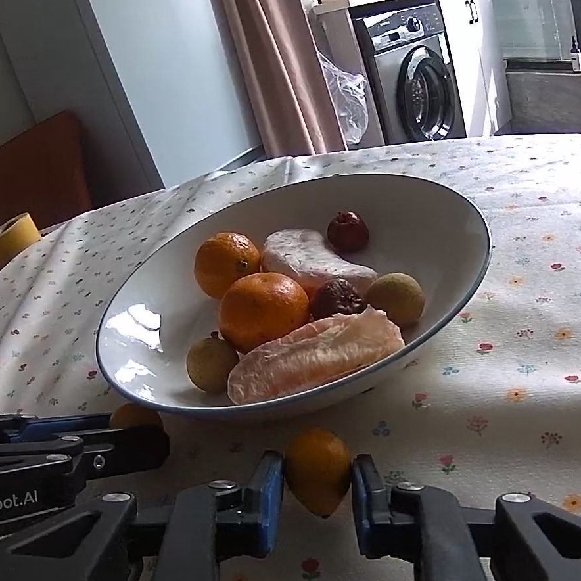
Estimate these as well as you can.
Input: is the white bowl at [429, 234] down or up from the washing machine at [403, 44] in the frame
Output: down
Input: From the small red fruit at [348, 234] to the washing machine at [403, 44]: what is the 3D move in camera-relative left/right, up/down and forward/back? Give it in millimetres. Use signs: + is right and up and forward.
Output: +287, +1030, +1235
Input: Which is it for the washing machine at [403, 44] to reach the white bowl at [429, 234]: farther from the camera, or closer to it?
Output: closer
Input: Check this for me: is the small red fruit at [348, 234] narrower than 50 mm? Yes or no?
Output: yes
Input: To be horizontally centred in the wrist-camera photo, does the white bowl at [429, 234] need to move right or left?
Output: left
